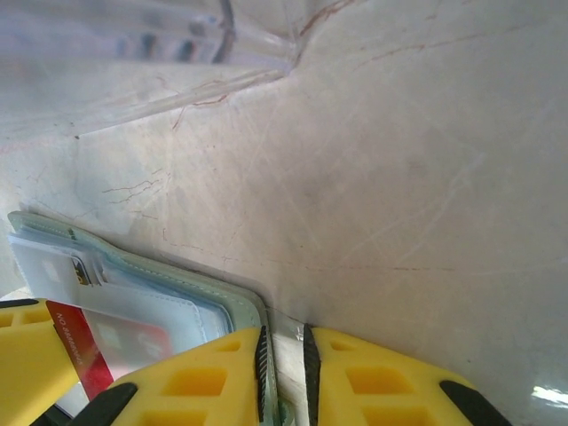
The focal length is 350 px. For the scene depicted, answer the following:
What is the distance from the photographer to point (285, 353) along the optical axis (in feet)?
0.331

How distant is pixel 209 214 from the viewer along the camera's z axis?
95mm

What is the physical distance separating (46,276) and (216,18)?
5.94 inches

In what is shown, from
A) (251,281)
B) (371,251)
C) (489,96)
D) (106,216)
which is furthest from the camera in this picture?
(106,216)

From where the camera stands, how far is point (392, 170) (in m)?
0.062

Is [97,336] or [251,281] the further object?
[97,336]

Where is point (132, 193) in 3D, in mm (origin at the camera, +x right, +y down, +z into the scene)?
(-48, -7, 112)

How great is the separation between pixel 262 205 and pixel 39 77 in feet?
0.297

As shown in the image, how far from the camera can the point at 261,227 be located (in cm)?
8.5

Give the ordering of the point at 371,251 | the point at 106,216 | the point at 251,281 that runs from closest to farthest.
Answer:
1. the point at 371,251
2. the point at 251,281
3. the point at 106,216

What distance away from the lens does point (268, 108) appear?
71 mm

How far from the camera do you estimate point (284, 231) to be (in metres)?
0.082

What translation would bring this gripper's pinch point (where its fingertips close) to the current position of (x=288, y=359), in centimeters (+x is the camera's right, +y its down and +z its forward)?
(0.1, 0.7, 0.9)

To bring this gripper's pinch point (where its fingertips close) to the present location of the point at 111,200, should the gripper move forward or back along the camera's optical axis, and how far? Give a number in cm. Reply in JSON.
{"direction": "forward", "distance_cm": 2.9}

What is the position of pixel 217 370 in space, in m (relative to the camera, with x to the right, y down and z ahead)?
(-0.012, 0.031, 0.070)

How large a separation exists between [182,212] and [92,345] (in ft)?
0.276

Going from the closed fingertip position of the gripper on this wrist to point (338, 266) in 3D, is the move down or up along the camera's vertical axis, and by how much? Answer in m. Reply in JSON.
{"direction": "up", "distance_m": 0.024}

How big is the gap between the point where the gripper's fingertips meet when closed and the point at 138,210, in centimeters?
6.4

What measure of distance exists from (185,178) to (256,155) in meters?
0.027

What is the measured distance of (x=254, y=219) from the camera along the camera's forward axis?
0.282ft

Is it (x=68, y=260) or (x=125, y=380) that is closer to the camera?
(x=125, y=380)

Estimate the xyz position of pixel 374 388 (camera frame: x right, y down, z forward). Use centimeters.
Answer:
(2.0, 3.6, 7.2)

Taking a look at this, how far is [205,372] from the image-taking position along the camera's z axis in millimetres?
71

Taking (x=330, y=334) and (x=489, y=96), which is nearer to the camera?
(x=489, y=96)

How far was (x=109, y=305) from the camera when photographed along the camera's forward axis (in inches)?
5.23

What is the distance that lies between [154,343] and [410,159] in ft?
0.349

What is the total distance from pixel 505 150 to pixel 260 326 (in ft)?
0.231
